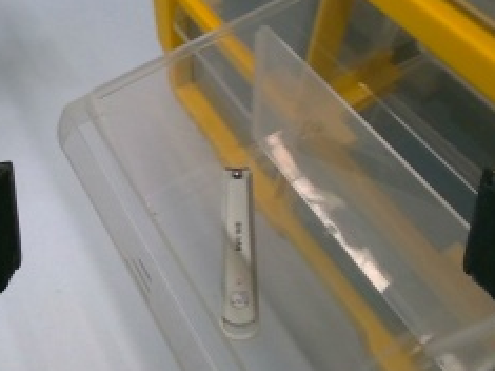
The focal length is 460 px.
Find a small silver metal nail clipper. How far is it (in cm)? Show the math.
Position in the image: (236, 247)
Edge pixels: (240, 167), (240, 338)
Size in the image = 338 - 167 = 171 px
Actual size ≈ 6.8 cm
Distance = focal length × actual size / size in the image = 460 × 6.8 / 171 = 18.3 cm
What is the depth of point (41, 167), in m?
0.36
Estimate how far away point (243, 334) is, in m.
0.17
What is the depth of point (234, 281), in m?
0.17
